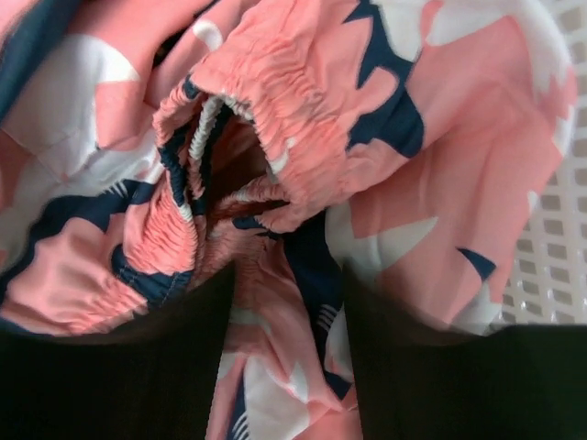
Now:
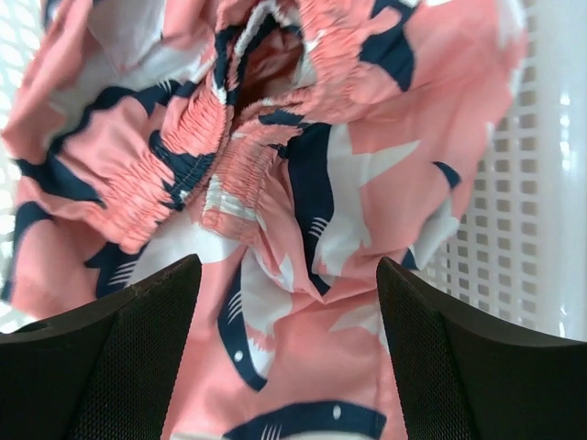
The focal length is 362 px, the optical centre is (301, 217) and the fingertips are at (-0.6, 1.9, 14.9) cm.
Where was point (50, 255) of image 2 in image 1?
out of view
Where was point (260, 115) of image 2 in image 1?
[236, 217]
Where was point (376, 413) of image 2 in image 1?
out of view
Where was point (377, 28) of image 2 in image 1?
[368, 106]
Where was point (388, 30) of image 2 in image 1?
[384, 103]
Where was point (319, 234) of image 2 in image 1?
[328, 326]
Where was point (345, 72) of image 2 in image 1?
[333, 177]
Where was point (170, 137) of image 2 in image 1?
[135, 251]
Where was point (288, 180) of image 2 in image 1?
[287, 265]
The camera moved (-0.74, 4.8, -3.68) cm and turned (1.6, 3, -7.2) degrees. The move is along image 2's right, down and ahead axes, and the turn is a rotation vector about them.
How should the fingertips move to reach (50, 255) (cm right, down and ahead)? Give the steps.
Match in image 1: out of view, so can't triangulate
Estimated depth ≈ 13.8 cm
Right of the camera = (x − centre x) × depth ÷ focal length = (50 − 301) × 13.8 ÷ 362 = -9.6 cm
Down from the camera = (y − centre y) × depth ÷ focal length = (255 − 217) × 13.8 ÷ 362 = 1.4 cm
Offset = (right, down, depth) − fingertips = (-9.6, 1.4, 13.8) − (-0.6, 1.9, 14.9) = (-9.0, -0.5, -1.1) cm
Between the fingers? no
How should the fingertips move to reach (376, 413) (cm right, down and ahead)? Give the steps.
Match in image 1: out of view, so can't triangulate
Estimated depth ≈ 16.9 cm
Right of the camera = (x − centre x) × depth ÷ focal length = (376 − 301) × 16.9 ÷ 362 = 3.5 cm
Down from the camera = (y − centre y) × depth ÷ focal length = (413 − 217) × 16.9 ÷ 362 = 9.2 cm
Offset = (right, down, depth) − fingertips = (3.5, 9.2, 16.9) − (-0.6, 1.9, 14.9) = (4.1, 7.3, 2.0) cm
Between the fingers? no
